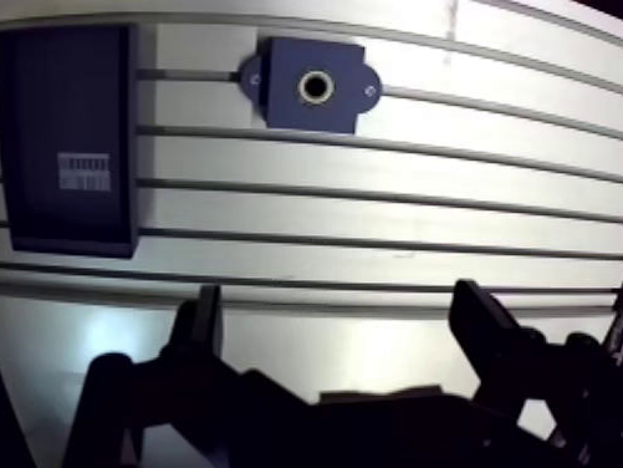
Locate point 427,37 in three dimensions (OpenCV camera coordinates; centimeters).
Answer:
(10.7, -17.3, 39.2)

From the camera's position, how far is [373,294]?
1.634 ft

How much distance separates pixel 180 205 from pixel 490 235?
31.7 centimetres

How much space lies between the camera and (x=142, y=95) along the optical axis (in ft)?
1.242

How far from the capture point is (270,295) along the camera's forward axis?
484 mm

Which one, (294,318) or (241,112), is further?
(294,318)

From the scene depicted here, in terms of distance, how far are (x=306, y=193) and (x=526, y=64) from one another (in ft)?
0.830

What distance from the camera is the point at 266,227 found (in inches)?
17.66

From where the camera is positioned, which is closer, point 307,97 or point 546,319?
point 307,97

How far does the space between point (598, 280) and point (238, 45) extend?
509 millimetres

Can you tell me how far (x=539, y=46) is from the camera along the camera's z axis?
39.7 centimetres

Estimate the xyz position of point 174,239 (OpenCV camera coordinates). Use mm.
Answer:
(-130, 5, 443)

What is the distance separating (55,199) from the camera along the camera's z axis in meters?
0.401

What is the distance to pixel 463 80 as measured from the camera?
1.330 feet

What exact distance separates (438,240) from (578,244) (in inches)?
7.55

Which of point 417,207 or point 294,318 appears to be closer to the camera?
point 417,207

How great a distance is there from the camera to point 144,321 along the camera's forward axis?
466 millimetres
